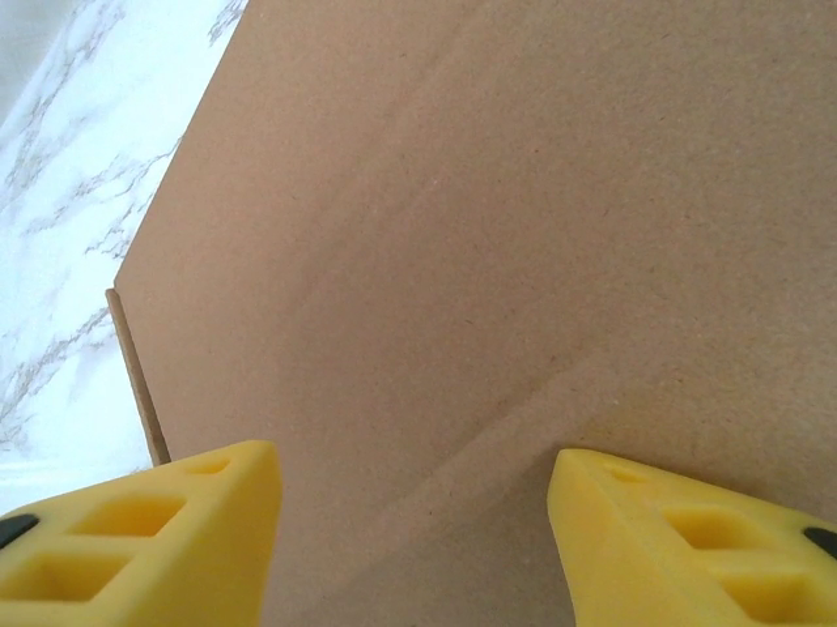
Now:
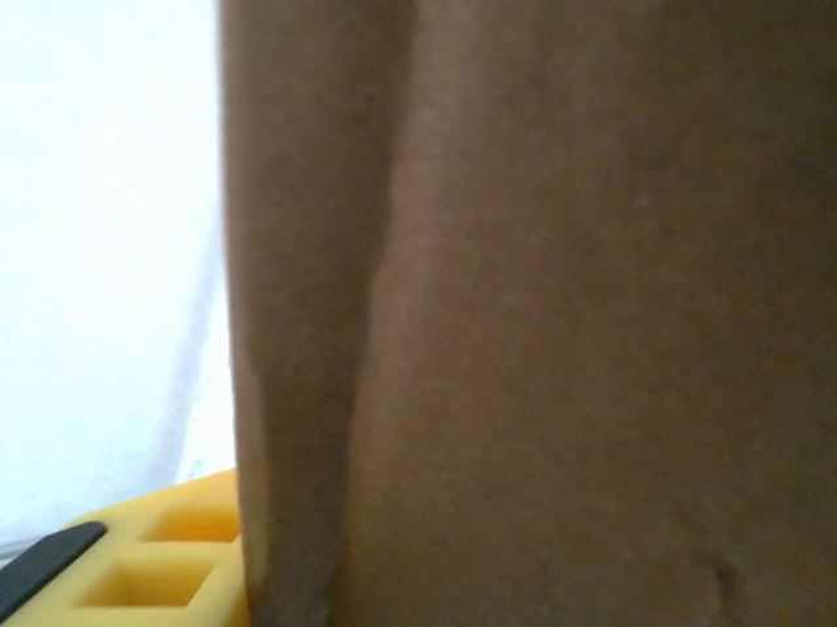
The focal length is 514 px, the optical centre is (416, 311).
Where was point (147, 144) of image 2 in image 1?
out of view
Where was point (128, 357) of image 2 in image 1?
out of view
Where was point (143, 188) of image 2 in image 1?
out of view
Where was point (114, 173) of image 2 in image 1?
out of view
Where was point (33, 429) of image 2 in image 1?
out of view
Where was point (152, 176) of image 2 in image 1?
out of view
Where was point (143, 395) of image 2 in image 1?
out of view
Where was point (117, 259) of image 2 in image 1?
out of view
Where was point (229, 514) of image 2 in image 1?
moved
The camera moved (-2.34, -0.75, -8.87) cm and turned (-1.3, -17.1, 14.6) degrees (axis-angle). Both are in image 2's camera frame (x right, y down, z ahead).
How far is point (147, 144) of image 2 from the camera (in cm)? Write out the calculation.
Match in image 1: out of view, so can't triangulate
Estimated depth ≈ 50.1 cm
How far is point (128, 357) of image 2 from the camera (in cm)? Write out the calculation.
Match in image 1: out of view, so can't triangulate
Estimated depth ≈ 59.9 cm
